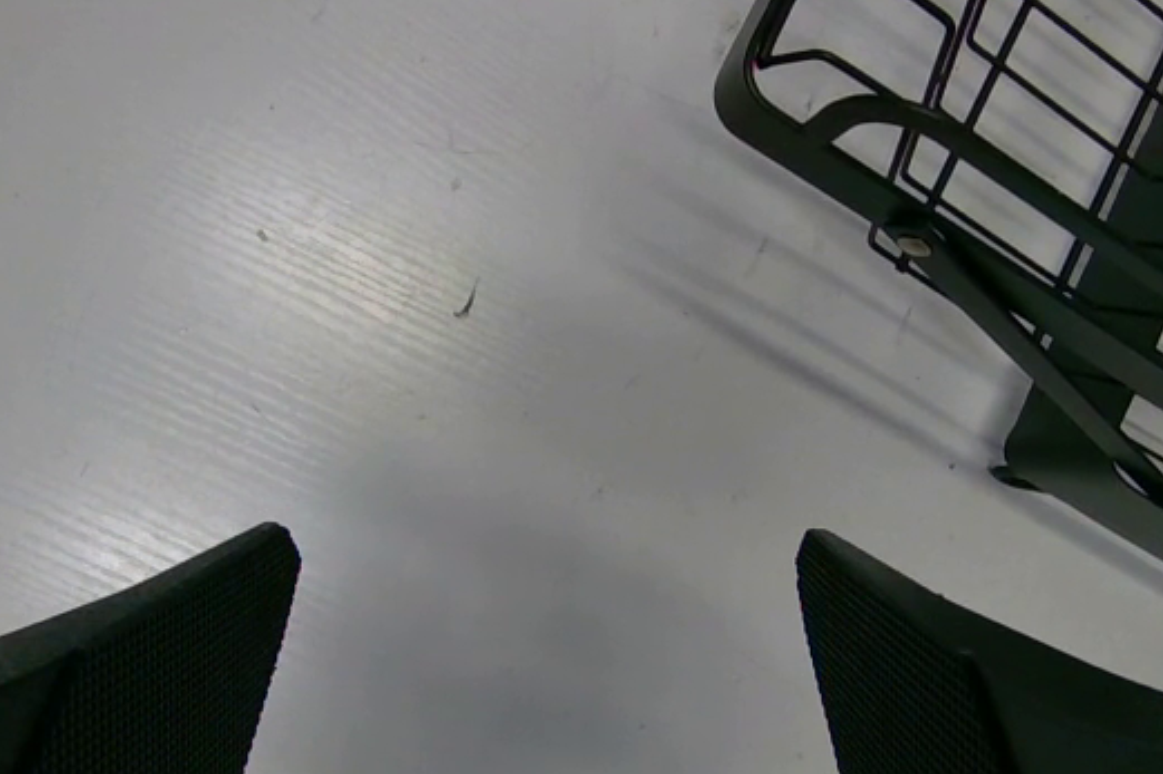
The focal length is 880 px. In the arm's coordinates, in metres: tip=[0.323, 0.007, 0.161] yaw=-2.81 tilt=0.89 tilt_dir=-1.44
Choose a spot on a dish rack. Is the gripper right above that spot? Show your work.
Dish rack: at (1039, 88)
Spot straight below the gripper: (455, 485)
Offset right in the picture ≈ 0.224 m
Offset up in the picture ≈ 0.154 m
Picture right, in the arm's axes = (cos(yaw), sin(yaw)) = (cos(-2.81), sin(-2.81)) = (-0.946, -0.326)
Picture up, in the arm's axes = (-sin(yaw), cos(yaw)) = (0.326, -0.946)
Move = offset right · picture right + offset up · picture up = 0.224 · (-0.946, -0.326) + 0.154 · (0.326, -0.946) = (-0.162, -0.219) m
Target = tip + move = (0.323, 0.007) + (-0.162, -0.219) = (0.161, -0.212) m
Distance to move = √((-0.162)² + (-0.219)²) = 0.272 m
Lined up (within 0.02 m)? 0.272 ≥ 0.02, so no
